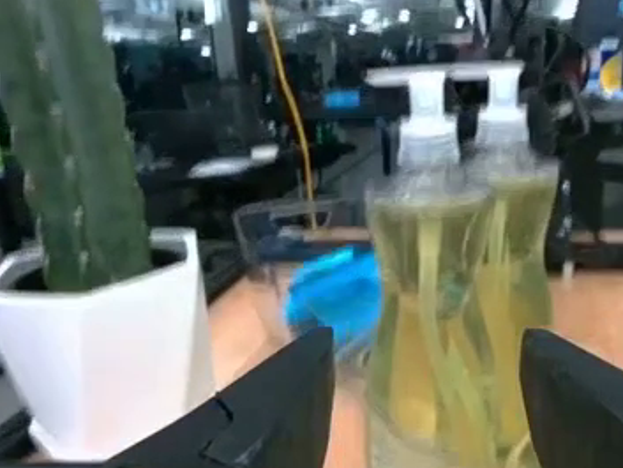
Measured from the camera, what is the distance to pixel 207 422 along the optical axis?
68mm

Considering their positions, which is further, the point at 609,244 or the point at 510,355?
the point at 609,244

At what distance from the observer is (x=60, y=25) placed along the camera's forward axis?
1.211 ft

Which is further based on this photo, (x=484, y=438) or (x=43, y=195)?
(x=43, y=195)

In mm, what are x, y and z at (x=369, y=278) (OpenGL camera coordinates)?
(57, -43, -547)

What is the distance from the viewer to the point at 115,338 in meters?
0.373

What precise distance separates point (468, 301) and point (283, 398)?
0.755 feet

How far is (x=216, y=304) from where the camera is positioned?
0.743 m

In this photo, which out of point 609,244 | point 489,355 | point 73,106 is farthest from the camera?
point 609,244

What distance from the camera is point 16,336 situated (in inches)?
15.15

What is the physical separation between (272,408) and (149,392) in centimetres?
35.2

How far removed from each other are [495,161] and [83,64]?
262 millimetres

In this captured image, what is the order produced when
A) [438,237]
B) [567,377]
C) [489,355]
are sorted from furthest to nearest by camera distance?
1. [489,355]
2. [438,237]
3. [567,377]

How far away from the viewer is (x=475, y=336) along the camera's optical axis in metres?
0.295

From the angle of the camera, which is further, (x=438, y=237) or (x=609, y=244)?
(x=609, y=244)

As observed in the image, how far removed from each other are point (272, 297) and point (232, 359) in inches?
6.08

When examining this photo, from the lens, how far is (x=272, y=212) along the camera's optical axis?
0.762m

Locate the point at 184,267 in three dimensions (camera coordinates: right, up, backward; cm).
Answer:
(-8.3, -2.3, -39.0)

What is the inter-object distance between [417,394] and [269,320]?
0.399 metres

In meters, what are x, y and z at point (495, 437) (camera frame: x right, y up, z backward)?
(0.104, -0.115, -0.309)

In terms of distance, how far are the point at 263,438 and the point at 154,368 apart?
35.0 centimetres

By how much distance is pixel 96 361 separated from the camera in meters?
0.374

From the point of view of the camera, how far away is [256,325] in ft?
2.176
